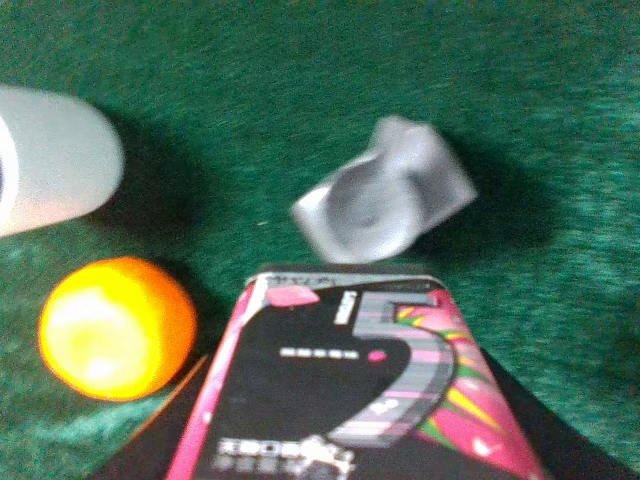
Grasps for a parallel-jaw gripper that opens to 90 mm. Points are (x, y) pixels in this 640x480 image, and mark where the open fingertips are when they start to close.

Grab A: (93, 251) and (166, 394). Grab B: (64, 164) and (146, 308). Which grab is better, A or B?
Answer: A

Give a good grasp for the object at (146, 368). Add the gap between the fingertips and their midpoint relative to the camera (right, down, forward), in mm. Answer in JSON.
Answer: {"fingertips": [[86, 253], [174, 391]], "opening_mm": 90, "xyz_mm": [-103, 44, 334]}

